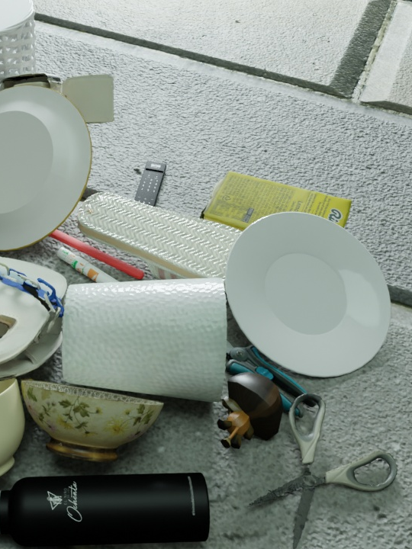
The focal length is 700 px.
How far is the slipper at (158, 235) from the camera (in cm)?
89.5
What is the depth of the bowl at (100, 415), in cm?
68.7
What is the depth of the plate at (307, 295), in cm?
83.1
